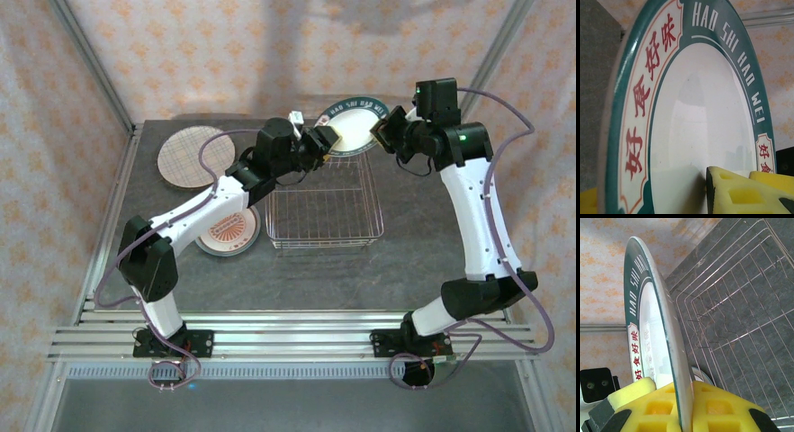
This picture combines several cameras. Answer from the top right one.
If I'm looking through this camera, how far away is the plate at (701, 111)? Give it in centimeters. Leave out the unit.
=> 11.2
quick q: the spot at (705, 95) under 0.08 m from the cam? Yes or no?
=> No.
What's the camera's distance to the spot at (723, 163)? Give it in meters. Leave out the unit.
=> 0.129
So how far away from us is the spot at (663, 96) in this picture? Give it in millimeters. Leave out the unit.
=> 76
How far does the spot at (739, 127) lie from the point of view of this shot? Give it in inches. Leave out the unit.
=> 6.1
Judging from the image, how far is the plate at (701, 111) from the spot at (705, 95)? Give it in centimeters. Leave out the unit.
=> 1.1
